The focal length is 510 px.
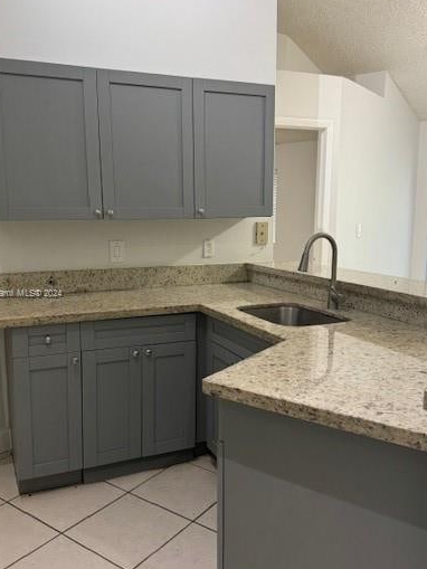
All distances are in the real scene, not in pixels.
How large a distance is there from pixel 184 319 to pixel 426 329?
1122 millimetres

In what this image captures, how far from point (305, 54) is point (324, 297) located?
10.6 ft

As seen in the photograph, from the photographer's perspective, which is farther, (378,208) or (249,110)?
(378,208)

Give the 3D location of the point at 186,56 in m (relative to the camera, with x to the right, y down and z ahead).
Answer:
(-0.16, -1.29, 2.91)

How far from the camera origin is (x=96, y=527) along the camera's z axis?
7.08 feet

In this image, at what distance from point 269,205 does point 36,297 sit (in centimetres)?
141

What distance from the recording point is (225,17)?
2981mm

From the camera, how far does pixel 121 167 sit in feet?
8.59

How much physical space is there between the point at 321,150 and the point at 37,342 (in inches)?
119

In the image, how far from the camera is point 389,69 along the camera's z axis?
487 cm

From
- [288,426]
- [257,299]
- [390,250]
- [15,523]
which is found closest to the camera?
[288,426]

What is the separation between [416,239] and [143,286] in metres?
4.14

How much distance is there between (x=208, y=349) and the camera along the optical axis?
2.58 metres

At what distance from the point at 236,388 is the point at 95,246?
5.94ft

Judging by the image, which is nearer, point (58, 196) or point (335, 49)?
point (58, 196)

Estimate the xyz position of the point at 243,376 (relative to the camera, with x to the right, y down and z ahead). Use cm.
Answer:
(8, 26, 143)

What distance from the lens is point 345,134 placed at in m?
4.45

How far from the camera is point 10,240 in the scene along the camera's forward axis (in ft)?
8.90

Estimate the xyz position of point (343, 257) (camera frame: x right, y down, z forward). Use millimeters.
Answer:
(1201, -246, 4740)

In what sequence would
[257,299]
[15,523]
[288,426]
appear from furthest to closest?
[257,299] > [15,523] > [288,426]

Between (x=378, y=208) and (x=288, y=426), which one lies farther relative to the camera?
(x=378, y=208)

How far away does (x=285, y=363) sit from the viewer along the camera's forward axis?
1560 millimetres

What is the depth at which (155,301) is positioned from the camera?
2626 millimetres
